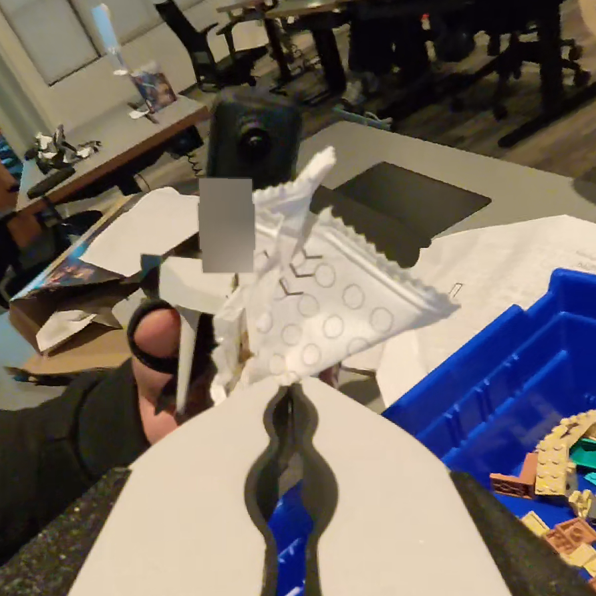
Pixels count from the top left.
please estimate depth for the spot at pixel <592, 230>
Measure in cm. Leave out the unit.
41
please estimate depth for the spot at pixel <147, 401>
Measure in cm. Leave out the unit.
29
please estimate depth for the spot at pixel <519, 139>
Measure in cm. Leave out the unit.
265
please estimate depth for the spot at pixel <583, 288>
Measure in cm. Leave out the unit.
30
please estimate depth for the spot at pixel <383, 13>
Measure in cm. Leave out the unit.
302
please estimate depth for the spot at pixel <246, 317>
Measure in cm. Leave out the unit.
15
